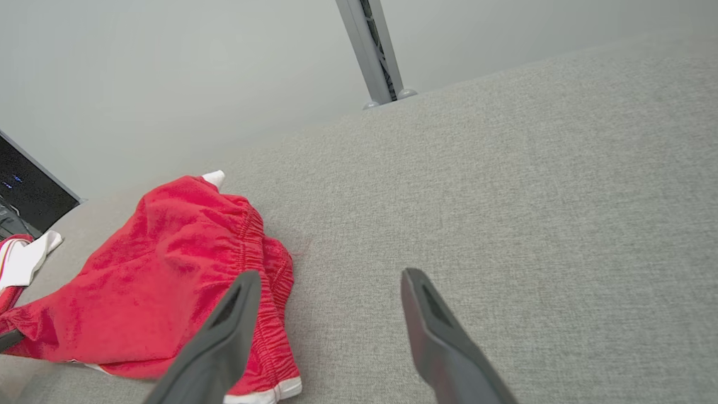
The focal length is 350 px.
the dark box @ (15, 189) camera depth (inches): 50.9
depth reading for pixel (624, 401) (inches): 5.7
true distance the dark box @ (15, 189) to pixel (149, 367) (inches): 66.6
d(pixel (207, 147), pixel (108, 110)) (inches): 9.4
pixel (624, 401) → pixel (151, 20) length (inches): 31.7
